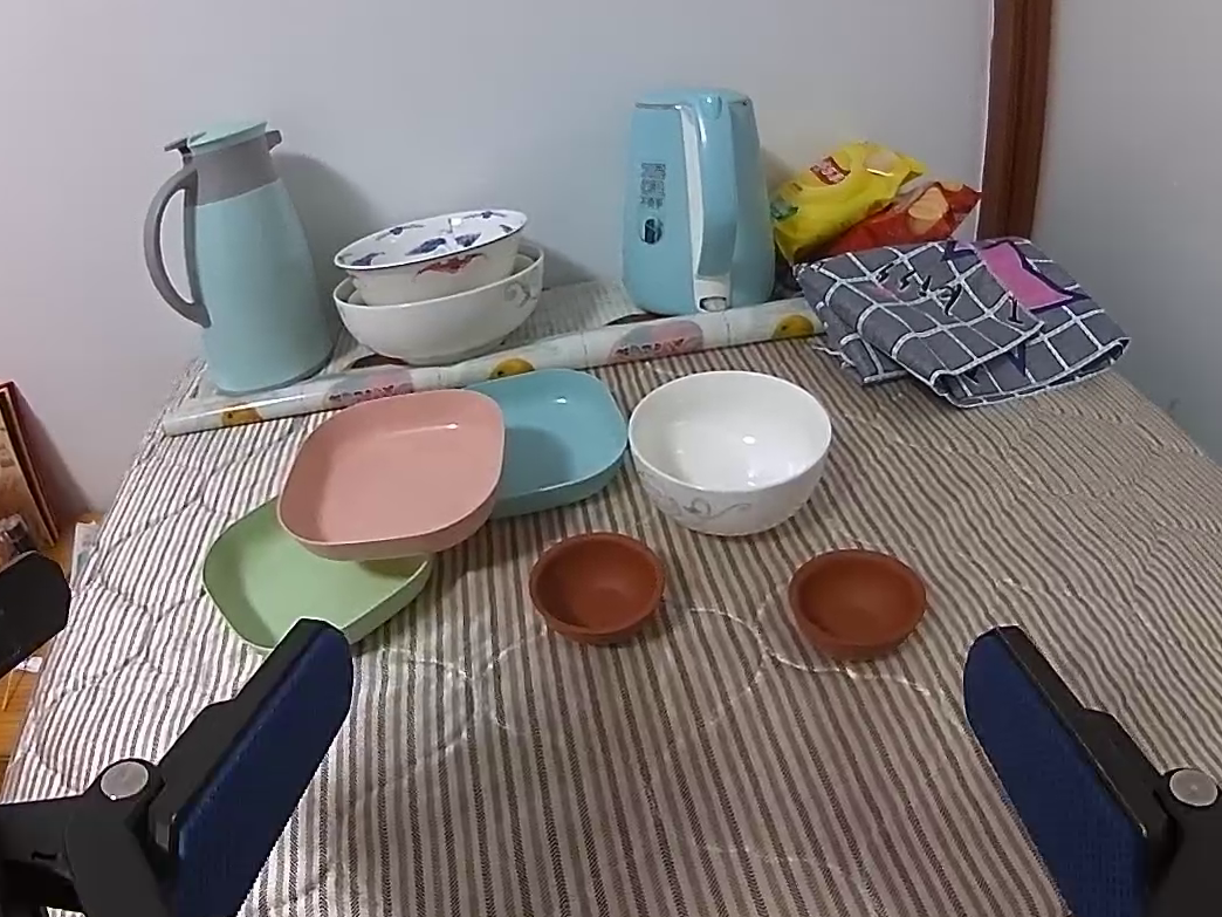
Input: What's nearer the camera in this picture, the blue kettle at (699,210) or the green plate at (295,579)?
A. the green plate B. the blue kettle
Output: A. the green plate
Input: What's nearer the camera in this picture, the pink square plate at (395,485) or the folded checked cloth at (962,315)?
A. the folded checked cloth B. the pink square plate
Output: B. the pink square plate
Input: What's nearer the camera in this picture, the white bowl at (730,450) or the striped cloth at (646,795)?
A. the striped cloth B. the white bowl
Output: A. the striped cloth
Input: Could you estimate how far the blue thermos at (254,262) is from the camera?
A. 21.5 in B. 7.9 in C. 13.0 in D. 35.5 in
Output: A. 21.5 in
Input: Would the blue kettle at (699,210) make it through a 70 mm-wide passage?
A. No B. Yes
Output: A. No
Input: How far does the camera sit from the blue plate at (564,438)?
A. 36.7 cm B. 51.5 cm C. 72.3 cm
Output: B. 51.5 cm
